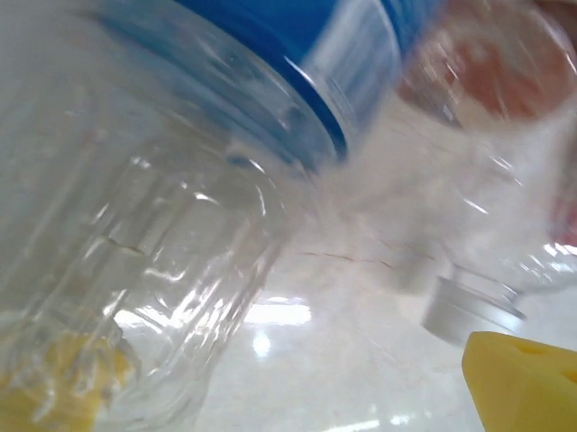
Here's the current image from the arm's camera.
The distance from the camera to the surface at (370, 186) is 14.0cm.
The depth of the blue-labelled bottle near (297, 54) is 11.1cm.
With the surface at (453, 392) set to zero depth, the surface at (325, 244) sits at -5.8cm.
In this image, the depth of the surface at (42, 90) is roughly 8.9cm.
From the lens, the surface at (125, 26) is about 9.5cm away.
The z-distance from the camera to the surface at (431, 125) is 14.9cm.
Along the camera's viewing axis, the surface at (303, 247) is 13.2cm out.
